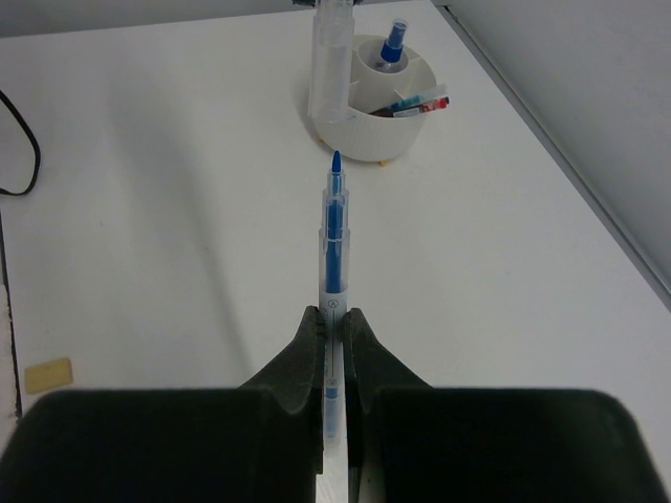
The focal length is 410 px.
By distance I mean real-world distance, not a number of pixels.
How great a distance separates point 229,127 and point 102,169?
6.18 inches

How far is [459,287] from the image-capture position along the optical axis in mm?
474

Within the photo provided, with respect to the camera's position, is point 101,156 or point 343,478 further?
point 101,156

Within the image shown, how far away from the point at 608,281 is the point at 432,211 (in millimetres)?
240

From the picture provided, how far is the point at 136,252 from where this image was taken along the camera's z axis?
0.43 metres

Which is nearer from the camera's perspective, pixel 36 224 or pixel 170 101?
pixel 36 224

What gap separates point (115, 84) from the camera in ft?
1.74

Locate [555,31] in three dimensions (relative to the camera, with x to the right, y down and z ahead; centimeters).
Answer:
(32.4, -33.6, 61.5)

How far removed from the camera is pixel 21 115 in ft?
1.59

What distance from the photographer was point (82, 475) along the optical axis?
30mm

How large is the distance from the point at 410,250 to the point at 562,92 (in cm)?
38.5

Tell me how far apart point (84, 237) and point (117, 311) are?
0.09m

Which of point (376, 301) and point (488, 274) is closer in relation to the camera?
point (376, 301)

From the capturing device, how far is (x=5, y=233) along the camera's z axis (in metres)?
0.41

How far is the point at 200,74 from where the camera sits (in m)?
0.56

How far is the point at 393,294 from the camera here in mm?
456

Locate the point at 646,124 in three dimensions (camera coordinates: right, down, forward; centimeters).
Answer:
(40.3, -17.2, 53.8)

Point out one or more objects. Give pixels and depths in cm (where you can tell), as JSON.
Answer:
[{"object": "clear blue pen", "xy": [333, 237]}, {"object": "upright clear tube", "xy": [331, 58]}, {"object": "round white bowl", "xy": [356, 131], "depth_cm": 47.0}, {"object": "red-and-blue pen", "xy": [417, 104], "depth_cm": 45.1}, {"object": "blue-capped bottle", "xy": [393, 45], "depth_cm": 44.3}]
